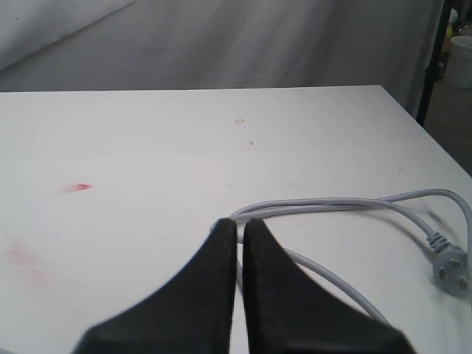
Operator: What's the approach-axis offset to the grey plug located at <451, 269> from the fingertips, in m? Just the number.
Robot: 0.155
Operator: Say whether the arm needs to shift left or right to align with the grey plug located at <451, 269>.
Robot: right
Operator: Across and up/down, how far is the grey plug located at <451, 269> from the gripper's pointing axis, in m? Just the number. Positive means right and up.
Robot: [0.182, -0.120]
